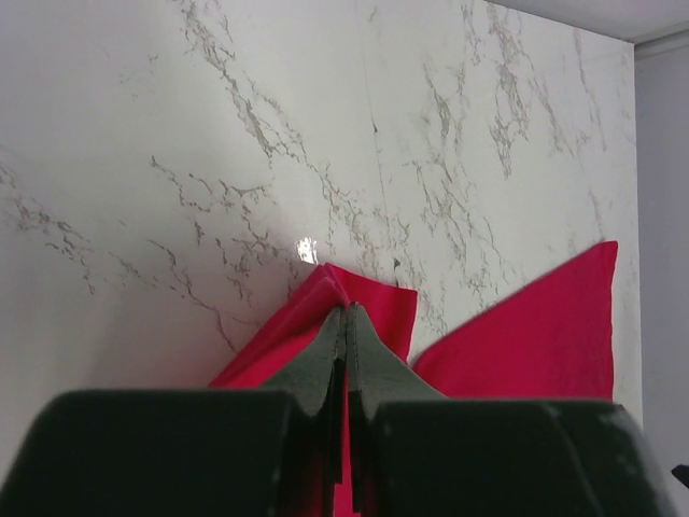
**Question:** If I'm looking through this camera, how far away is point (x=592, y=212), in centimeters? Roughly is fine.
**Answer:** about 48cm

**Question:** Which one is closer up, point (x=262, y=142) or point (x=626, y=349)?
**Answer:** point (x=262, y=142)

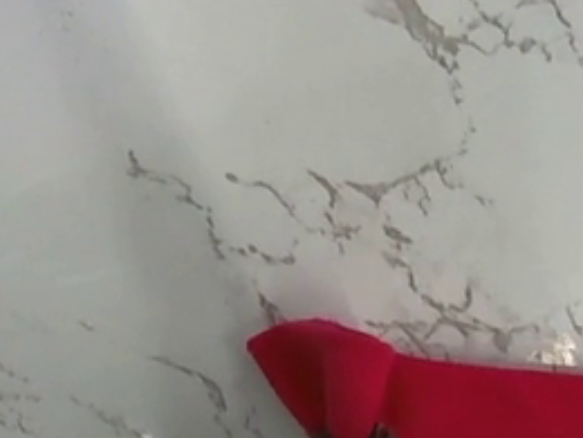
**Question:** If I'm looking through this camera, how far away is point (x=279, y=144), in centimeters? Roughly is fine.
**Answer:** about 15cm

